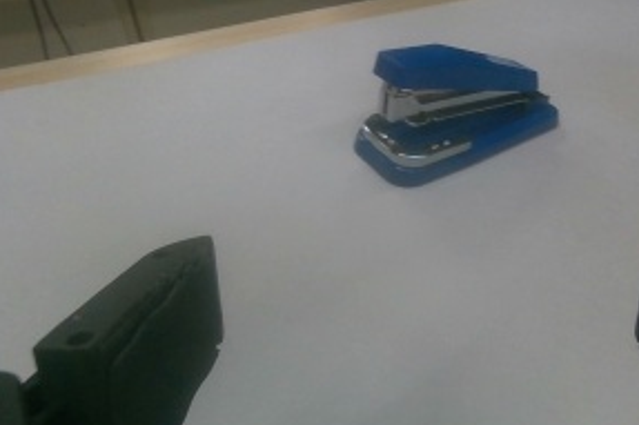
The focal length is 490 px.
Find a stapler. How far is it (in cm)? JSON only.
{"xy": [466, 105], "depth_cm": 28.2}
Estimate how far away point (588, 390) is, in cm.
17.9
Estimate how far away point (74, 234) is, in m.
0.23
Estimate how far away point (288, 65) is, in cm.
37.4
